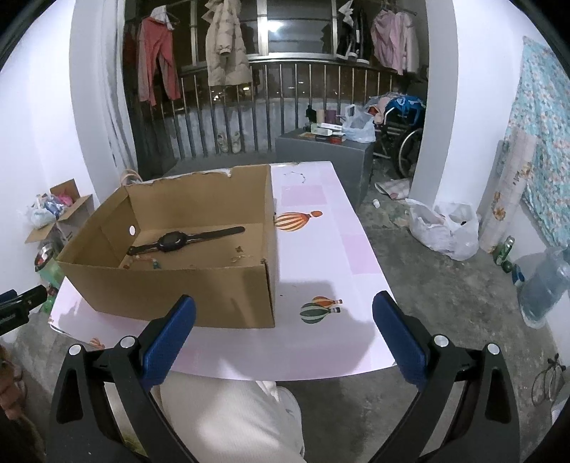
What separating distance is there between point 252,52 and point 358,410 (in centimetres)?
287.8

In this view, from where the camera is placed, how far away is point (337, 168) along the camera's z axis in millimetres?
1153

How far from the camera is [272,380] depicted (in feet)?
0.632

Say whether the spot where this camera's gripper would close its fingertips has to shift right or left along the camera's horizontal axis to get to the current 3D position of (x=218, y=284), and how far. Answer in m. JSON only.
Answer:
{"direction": "left", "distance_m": 0.059}

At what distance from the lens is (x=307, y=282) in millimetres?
295

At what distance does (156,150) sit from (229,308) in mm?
2622

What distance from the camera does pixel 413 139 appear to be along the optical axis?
4.404 ft

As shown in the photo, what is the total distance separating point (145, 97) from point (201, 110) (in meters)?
0.799

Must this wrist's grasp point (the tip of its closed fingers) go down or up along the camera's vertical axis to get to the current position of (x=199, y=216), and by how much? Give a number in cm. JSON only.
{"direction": "up", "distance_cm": 7.4}

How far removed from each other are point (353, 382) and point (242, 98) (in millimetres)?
2446

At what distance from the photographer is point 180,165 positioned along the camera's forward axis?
2.156 metres

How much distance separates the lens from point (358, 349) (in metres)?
0.213

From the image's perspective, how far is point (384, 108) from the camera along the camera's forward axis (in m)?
1.319

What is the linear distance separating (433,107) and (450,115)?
168mm

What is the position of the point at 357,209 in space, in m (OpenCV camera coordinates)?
(0.468, -0.163, 1.307)

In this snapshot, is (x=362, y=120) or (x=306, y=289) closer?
(x=306, y=289)

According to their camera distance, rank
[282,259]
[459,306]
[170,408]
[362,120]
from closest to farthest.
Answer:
[170,408] < [282,259] < [459,306] < [362,120]

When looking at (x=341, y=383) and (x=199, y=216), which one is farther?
(x=341, y=383)

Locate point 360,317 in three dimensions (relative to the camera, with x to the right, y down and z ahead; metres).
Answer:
(0.096, 0.101, 0.245)

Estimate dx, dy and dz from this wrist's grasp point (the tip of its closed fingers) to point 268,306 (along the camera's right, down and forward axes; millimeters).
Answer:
(-16, 34, 83)

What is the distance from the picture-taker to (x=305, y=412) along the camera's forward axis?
0.517 meters

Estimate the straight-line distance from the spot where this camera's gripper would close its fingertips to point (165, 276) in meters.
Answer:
0.122

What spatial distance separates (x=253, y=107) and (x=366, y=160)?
4.963 ft

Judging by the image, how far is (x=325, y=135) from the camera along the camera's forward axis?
1.151 meters

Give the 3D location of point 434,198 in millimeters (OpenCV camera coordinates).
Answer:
(896, -223, 1054)

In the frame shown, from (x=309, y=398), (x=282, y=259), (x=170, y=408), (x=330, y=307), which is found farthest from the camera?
(x=309, y=398)

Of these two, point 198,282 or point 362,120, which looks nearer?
point 198,282
